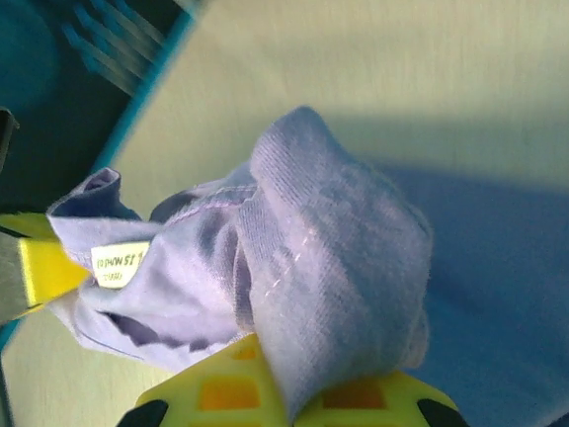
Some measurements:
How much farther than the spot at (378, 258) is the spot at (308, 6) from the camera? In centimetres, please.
38.5
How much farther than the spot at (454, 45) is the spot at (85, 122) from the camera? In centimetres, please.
37.0
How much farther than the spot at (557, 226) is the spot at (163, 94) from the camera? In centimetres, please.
41.3
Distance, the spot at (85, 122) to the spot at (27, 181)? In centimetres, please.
13.7
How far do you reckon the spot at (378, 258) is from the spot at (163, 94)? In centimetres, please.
62.4
